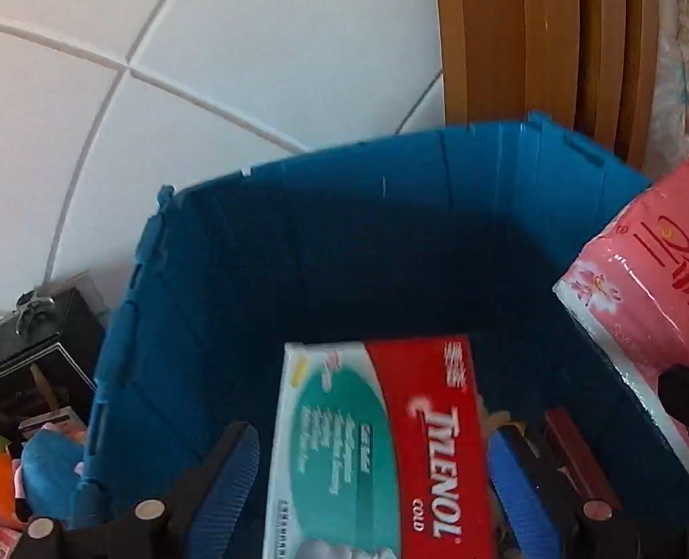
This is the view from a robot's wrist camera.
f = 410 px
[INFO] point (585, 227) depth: 32cm
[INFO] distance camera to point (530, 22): 46cm
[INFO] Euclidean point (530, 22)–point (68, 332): 78cm
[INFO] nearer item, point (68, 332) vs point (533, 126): Point (533, 126)
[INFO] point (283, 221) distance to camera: 41cm
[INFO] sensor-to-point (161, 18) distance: 40cm
